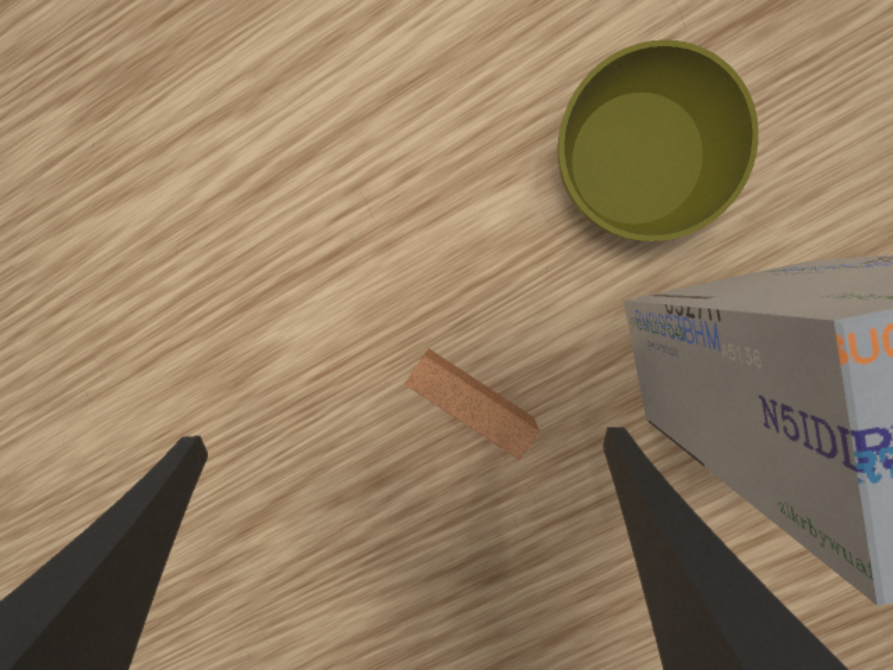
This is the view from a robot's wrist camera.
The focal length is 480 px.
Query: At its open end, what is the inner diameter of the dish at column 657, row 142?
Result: 0.067 metres
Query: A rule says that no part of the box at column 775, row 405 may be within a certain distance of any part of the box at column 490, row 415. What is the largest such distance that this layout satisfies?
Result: 0.048 metres
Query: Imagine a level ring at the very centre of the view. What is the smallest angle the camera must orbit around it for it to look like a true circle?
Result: 7°
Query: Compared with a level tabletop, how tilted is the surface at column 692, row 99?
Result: 63°
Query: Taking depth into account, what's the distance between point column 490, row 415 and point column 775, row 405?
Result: 0.105 metres
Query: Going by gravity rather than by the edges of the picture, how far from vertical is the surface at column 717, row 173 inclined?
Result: 23°
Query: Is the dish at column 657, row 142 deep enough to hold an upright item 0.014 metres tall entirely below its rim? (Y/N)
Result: Y
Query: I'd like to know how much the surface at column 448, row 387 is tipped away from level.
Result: 0°
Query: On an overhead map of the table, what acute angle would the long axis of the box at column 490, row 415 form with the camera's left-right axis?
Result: 33°
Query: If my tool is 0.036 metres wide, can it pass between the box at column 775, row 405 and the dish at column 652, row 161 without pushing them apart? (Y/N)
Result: N
